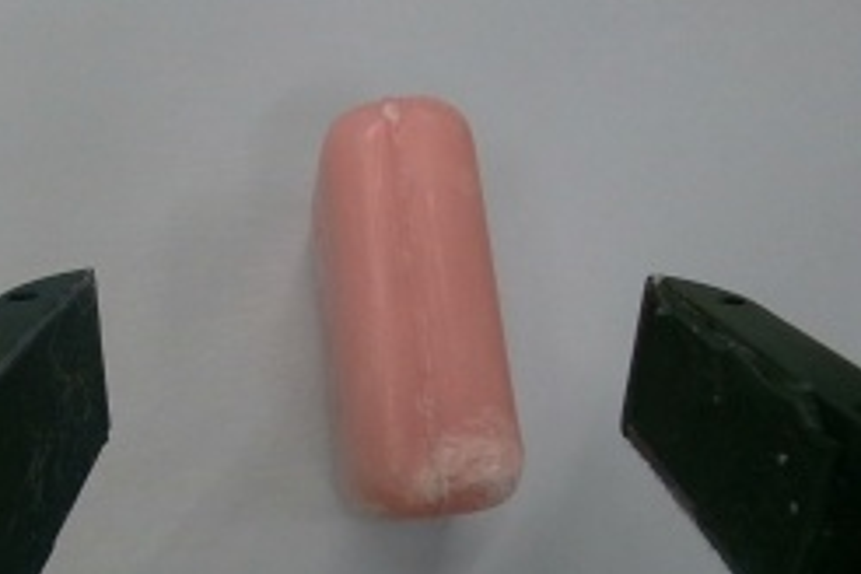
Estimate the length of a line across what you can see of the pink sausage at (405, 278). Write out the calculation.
Real size: about 7.6 cm
Edges: (380, 103), (439, 515)
Apparent size = sqrt((439 - 380)^2 + (515 - 103)^2) = 416 px
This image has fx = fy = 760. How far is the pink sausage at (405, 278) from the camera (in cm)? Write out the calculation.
Distance = focal length * real size / apparent size = 760 * 7.6 / 416 = 13.9 cm
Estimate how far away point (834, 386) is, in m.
0.076
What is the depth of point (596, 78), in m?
0.205
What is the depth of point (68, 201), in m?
0.191
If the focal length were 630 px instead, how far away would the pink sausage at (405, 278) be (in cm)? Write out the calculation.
Distance = focal length * real size / apparent size = 630 * 7.6 / 416 = 11.5 cm
